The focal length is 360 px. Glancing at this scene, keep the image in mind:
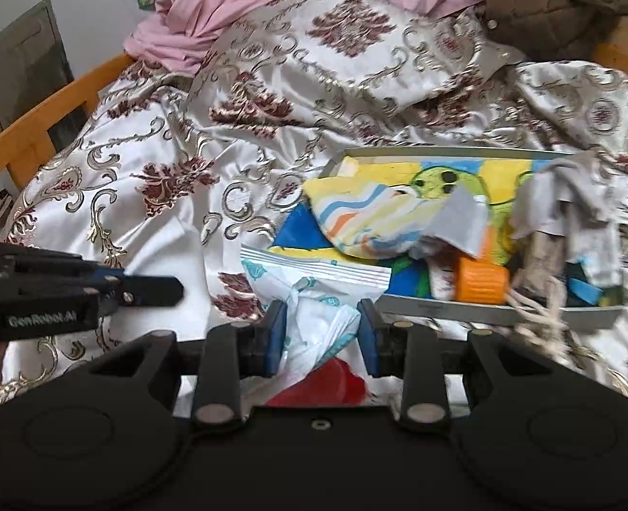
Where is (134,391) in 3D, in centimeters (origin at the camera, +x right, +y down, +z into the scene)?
(-3.7, 2.8, 6.3)

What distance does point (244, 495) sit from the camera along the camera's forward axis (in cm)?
4.3

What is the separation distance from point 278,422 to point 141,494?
0.094 feet

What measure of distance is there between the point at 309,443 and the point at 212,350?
0.042m

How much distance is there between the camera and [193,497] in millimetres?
42

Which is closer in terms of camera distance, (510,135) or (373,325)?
(373,325)

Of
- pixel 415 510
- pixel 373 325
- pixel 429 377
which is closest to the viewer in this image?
pixel 415 510

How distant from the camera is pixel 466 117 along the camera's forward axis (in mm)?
683

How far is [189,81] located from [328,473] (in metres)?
1.059

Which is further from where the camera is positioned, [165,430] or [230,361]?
[230,361]

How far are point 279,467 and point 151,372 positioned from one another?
0.132ft

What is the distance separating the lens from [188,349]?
9.7 cm

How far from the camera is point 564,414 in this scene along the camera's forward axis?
5.1cm

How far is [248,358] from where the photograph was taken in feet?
0.331

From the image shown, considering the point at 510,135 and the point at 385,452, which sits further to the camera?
the point at 510,135

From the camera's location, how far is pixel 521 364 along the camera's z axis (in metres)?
0.077

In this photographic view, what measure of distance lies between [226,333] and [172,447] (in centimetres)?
5.2

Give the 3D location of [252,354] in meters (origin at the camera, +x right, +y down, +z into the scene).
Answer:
(-0.018, 0.029, 0.101)

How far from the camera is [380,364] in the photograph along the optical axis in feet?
0.332

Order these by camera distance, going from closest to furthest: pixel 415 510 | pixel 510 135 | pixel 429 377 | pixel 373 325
pixel 415 510
pixel 429 377
pixel 373 325
pixel 510 135

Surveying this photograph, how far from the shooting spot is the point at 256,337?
0.108 metres

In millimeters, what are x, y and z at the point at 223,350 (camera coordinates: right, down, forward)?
(-24, 24, 88)

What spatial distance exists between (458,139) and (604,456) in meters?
0.698
